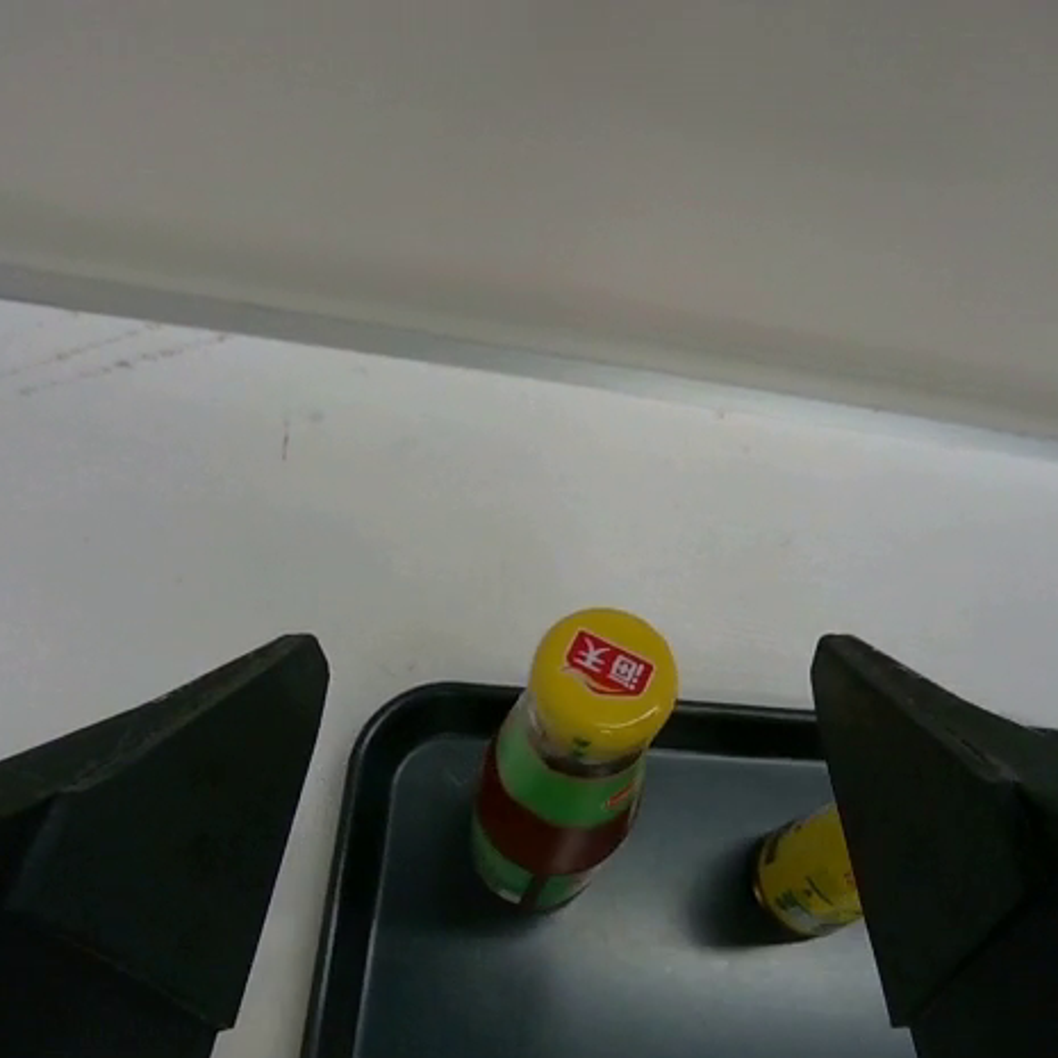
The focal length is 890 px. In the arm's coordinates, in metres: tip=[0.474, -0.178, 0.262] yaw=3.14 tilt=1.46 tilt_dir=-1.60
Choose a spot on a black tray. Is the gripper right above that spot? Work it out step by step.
Black tray: pixel (633, 1002)
Where the gripper would land: (465, 926)
Gap right in the image ≈ 0.066 m
Gap up in the image ≈ -0.025 m
Image right, in the arm's axes = (cos(yaw), sin(yaw)) = (cos(3.14), sin(3.14)) = (-1.000, 0.002)
Image up, in the arm's axes = (-sin(yaw), cos(yaw)) = (-0.002, -1.000)
Move = gap right × image right + gap up × image up = 0.066 × (-1.000, 0.002) + (-0.025) × (-0.002, -1.000) = (-0.066, 0.025) m
Goal = tip + move = (0.474, -0.178) + (-0.066, 0.025) = (0.408, -0.153) m
Distance to move = √((-0.066)² + 0.025²) = 0.071 m
Lined up (within 0.02 m)? 0.071 ≥ 0.02, so no
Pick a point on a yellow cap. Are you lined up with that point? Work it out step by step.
Yellow cap: pixel (606, 679)
Where the gripper would land: (465, 926)
Gap right in the image ≈ 0.016 m
Gap up in the image ≈ 0.018 m
Image right, in the arm's axes = (cos(yaw), sin(yaw)) = (cos(3.14), sin(3.14)) = (-1.000, 0.002)
Image up, in the arm's axes = (-sin(yaw), cos(yaw)) = (-0.002, -1.000)
Move = gap right × image right + gap up × image up = 0.016 × (-1.000, 0.002) + 0.018 × (-0.002, -1.000) = (-0.016, -0.018) m
Goal = tip + move = (0.474, -0.178) + (-0.016, -0.018) = (0.458, -0.196) m
Distance to move = √((-0.016)² + (-0.018)²) = 0.024 m
Lined up (within 0.02 m)? 0.024 ≥ 0.02, so no
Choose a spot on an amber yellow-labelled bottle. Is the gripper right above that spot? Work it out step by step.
Amber yellow-labelled bottle: pixel (813, 870)
Where the gripper would land: (465, 926)
Gap right in the image ≈ 0.115 m
Gap up in the image ≈ 0.009 m
Image right, in the arm's axes = (cos(yaw), sin(yaw)) = (cos(3.14), sin(3.14)) = (-1.000, 0.002)
Image up, in the arm's axes = (-sin(yaw), cos(yaw)) = (-0.002, -1.000)
Move = gap right × image right + gap up × image up = 0.115 × (-1.000, 0.002) + 0.009 × (-0.002, -1.000) = (-0.115, -0.009) m
Goal = tip + move = (0.474, -0.178) + (-0.115, -0.009) = (0.359, -0.187) m
Distance to move = √((-0.115)² + (-0.009)²) = 0.115 m
Lined up (within 0.02 m)? 0.115 ≥ 0.02, so no
